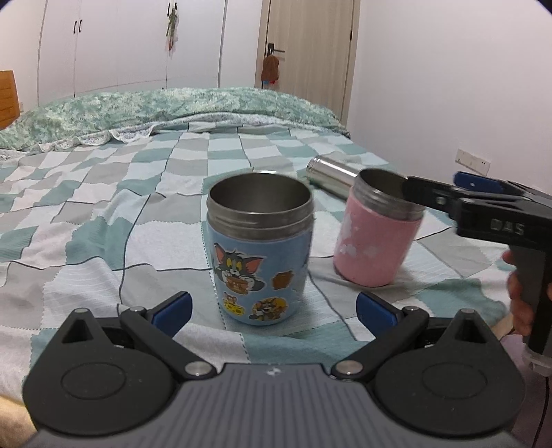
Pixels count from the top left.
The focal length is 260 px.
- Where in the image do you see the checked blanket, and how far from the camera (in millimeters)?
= (103,241), 271 mm
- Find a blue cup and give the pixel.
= (260,251)
